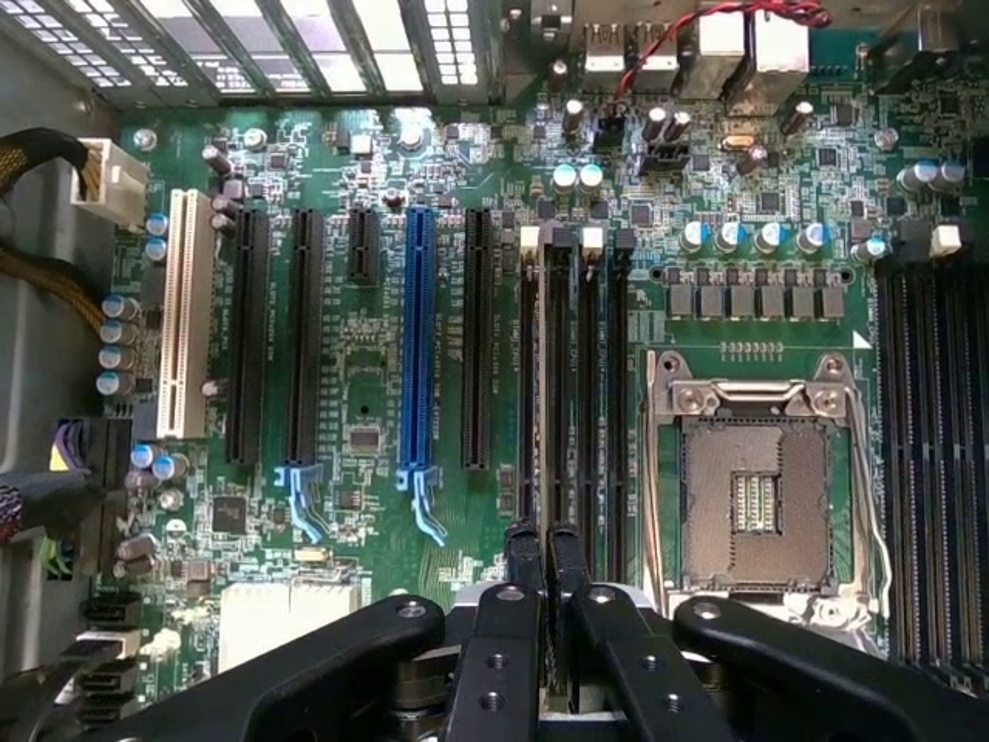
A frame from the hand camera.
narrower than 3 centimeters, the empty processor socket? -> no
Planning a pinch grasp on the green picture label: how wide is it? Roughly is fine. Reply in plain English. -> I can't tell, because I don't see any green picture label.
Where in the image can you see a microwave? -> I don't see the microwave anywhere in the frame.
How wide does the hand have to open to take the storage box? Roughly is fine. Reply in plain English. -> This photo doesn't show any storage box.
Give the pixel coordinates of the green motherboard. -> (356, 418)
